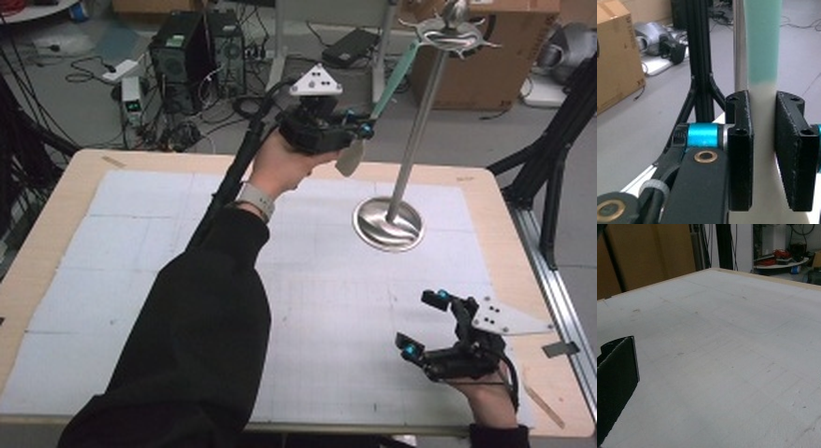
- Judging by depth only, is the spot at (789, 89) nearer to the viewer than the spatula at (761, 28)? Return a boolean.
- False
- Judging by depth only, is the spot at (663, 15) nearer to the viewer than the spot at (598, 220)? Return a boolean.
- False
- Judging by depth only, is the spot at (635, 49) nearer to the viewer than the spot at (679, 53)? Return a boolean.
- True
